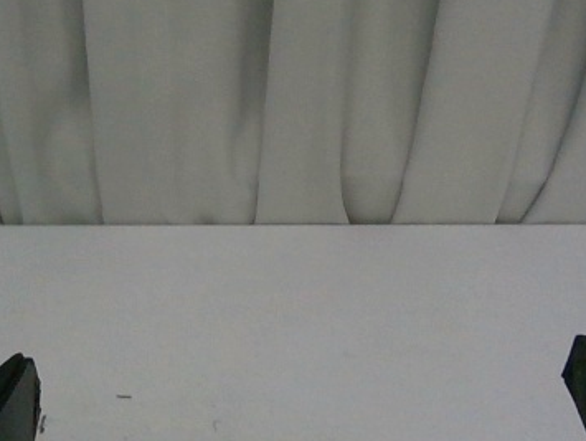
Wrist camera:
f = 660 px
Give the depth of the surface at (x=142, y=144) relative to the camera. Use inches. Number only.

21.3

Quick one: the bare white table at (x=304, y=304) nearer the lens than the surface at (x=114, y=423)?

no

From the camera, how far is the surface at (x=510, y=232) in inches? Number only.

24.9

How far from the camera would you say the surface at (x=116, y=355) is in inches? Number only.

18.0

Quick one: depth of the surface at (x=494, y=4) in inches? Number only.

19.3

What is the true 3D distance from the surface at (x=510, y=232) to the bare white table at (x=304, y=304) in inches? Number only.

9.0

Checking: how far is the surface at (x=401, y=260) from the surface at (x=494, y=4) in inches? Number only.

8.6

